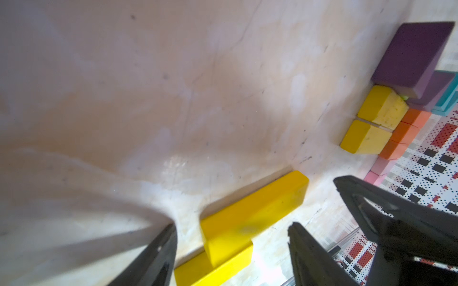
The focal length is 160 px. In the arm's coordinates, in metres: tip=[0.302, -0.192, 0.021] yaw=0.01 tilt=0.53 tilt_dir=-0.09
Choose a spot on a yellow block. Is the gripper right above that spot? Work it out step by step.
Yellow block: at (229, 227)
Going straight down, the gripper lands at: (231, 232)
Gap right in the picture ≈ -0.001 m
Gap up in the picture ≈ 0.004 m
Picture right, in the arm's axes = (cos(yaw), sin(yaw)) = (cos(0.01), sin(0.01)) = (1.000, 0.010)
Picture up, in the arm's axes = (-sin(yaw), cos(yaw)) = (-0.010, 1.000)
Move = gap right * picture right + gap up * picture up = -0.001 * (1.000, 0.010) + 0.004 * (-0.010, 1.000) = (-0.001, 0.004) m
New position = tip + move = (0.302, -0.192) + (-0.001, 0.004) = (0.301, -0.188) m
Distance to move = sqrt((-0.001)^2 + 0.004^2) = 0.004 m
Lined up (within 0.02 m)? 0.004 < 0.02, so yes
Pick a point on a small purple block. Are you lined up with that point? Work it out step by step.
Small purple block: at (404, 70)
Going straight down, the gripper lands at: (231, 232)
Gap right in the picture ≈ 0.136 m
Gap up in the picture ≈ 0.075 m
Picture right, in the arm's axes = (cos(yaw), sin(yaw)) = (cos(0.01), sin(0.01)) = (1.000, 0.010)
Picture up, in the arm's axes = (-sin(yaw), cos(yaw)) = (-0.010, 1.000)
Move = gap right * picture right + gap up * picture up = 0.136 * (1.000, 0.010) + 0.075 * (-0.010, 1.000) = (0.135, 0.076) m
New position = tip + move = (0.302, -0.192) + (0.135, 0.076) = (0.437, -0.116) m
Distance to move = sqrt(0.135^2 + 0.076^2) = 0.155 m
Lined up (within 0.02 m)? 0.155 >= 0.02, so no
